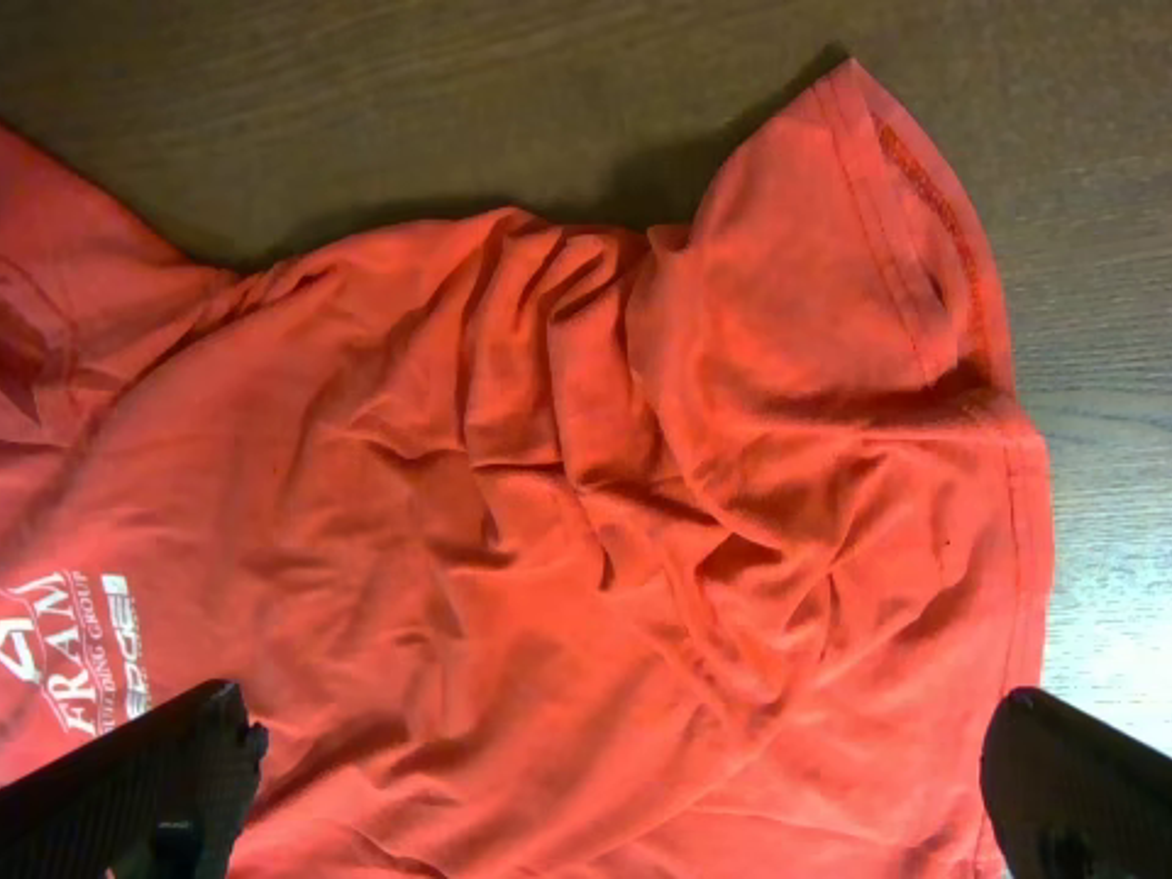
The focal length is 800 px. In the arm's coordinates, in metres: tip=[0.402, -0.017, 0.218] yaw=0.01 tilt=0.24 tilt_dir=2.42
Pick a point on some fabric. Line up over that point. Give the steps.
Fabric: at (572, 496)
Spot straight below the gripper: (719, 386)
Gap right in the picture ~ -0.056 m
Gap up in the picture ~ -0.048 m
Picture right, in the arm's axes = (cos(yaw), sin(yaw)) = (cos(0.01), sin(0.01)) = (1.000, 0.010)
Picture up, in the arm's axes = (-sin(yaw), cos(yaw)) = (-0.010, 1.000)
Move = gap right * picture right + gap up * picture up = -0.056 * (1.000, 0.010) + (-0.048) * (-0.010, 1.000) = (-0.056, -0.049) m
Goal = tip + move = (0.402, -0.017) + (-0.056, -0.049) = (0.346, -0.066) m
Length of the move = sqrt((-0.056)**2 + (-0.049)**2) = 0.074 m
Already lined up (within 0.02 m)? 0.074 >= 0.02, so no
